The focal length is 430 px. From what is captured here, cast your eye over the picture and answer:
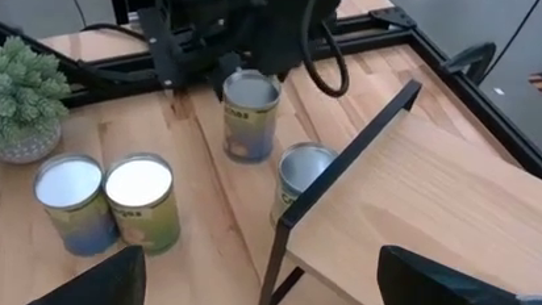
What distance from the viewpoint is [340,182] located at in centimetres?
35.9

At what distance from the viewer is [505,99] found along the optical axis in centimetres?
205.0

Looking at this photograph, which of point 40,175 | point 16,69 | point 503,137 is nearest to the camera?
point 40,175

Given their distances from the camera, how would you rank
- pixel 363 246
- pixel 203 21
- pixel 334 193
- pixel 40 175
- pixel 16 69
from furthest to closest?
pixel 203 21
pixel 16 69
pixel 40 175
pixel 334 193
pixel 363 246

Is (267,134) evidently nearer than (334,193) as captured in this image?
No

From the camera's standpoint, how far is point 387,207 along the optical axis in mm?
347

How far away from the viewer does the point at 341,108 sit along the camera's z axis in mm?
642

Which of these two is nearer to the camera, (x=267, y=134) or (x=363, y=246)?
(x=363, y=246)

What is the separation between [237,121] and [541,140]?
1803 mm

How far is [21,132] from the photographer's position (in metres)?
0.46

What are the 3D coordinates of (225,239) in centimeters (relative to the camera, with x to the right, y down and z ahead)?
(-5.2, 10.0, 47.7)

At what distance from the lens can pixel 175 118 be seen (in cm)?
59.8

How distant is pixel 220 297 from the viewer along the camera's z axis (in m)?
0.43

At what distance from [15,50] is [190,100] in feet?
0.78

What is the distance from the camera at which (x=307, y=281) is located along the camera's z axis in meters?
0.45

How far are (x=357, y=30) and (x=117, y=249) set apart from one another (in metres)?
0.55

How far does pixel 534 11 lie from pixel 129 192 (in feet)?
9.29

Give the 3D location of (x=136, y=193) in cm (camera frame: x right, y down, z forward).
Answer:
(-12.8, 3.9, 39.0)

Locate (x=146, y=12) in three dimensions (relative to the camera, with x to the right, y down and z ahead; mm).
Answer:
(-212, -237, 725)

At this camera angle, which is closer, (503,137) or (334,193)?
(334,193)

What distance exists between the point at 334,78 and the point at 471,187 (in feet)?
1.17

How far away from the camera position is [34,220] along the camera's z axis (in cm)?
46.7

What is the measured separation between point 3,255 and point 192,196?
0.22 metres
